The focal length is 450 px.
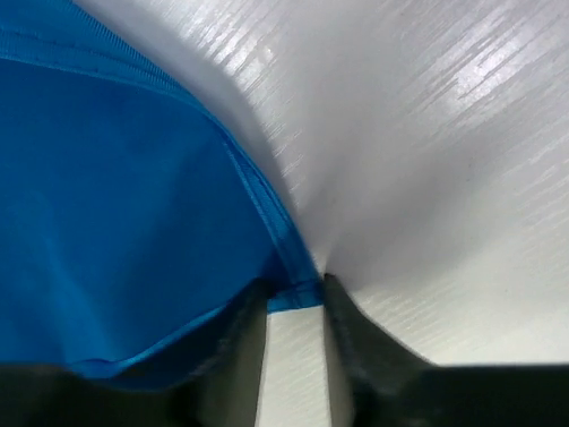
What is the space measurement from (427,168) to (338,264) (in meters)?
0.04

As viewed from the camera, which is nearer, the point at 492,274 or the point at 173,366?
the point at 173,366

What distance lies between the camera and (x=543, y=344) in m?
0.14

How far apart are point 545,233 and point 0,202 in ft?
0.54

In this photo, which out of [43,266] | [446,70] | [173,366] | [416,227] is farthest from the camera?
[43,266]

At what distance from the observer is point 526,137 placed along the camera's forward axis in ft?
0.38

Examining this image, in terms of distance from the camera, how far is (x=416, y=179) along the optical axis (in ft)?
0.41

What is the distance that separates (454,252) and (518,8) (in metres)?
0.07

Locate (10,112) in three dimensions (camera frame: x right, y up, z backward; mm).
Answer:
(-76, 28, -129)

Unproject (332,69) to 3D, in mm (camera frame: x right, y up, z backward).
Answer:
(12, 37, -115)

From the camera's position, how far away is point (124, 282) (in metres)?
0.15

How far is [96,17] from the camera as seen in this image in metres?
0.12

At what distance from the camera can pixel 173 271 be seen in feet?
0.49

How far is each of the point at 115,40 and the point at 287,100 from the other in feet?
0.15

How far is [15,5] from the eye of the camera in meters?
0.12

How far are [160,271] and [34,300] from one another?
5.0 cm

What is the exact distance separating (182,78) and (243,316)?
65 mm

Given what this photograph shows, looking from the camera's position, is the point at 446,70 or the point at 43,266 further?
the point at 43,266

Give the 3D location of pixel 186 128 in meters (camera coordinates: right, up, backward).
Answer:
(-0.027, 0.023, -0.126)

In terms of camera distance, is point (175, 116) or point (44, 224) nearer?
point (175, 116)

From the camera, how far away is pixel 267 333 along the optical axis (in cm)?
16.1

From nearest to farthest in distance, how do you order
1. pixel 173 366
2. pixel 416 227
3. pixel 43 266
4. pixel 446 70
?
pixel 173 366, pixel 446 70, pixel 416 227, pixel 43 266

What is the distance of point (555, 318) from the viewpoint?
0.14m
